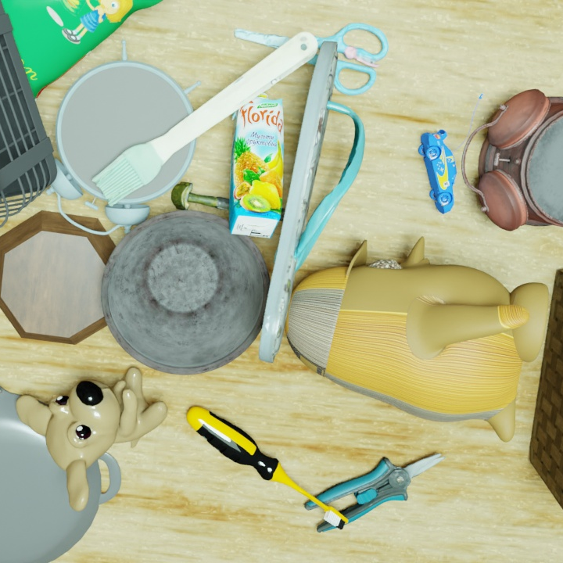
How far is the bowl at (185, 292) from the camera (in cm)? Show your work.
Opposite edges: (100, 292), (267, 292)
Real span across the view: about 15.0 cm
Span in pixels = 267 - 100 = 167 px
Focal length: about 720 px
Depth = focal length * real span / span in pixels = 720 * 15.0 / 167 = 64.7 cm
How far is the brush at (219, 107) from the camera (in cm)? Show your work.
Opposite edges: (101, 191), (318, 44)
Real span across the view: about 21.7 cm
Span in pixels = sqrt((318 - 101)^2 + (191 - 44)^2) = 262 px
Depth = focal length * real span / span in pixels = 720 * 21.7 / 262 = 59.6 cm
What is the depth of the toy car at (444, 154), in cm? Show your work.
Opposite edges: (479, 94), (448, 212)
Real span across the view: about 10.9 cm
Span in pixels = sqrt((479 - 448)^2 + (212 - 94)^2) = 122 px
Depth = focal length * real span / span in pixels = 720 * 10.9 / 122 = 64.3 cm
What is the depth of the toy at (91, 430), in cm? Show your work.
Opposite edges: (55, 463), (163, 401)
Real span across the view: about 11.4 cm
Span in pixels = sqrt((163 - 55)^2 + (463 - 401)^2) = 125 px
Depth = focal length * real span / span in pixels = 720 * 11.4 / 125 = 65.7 cm
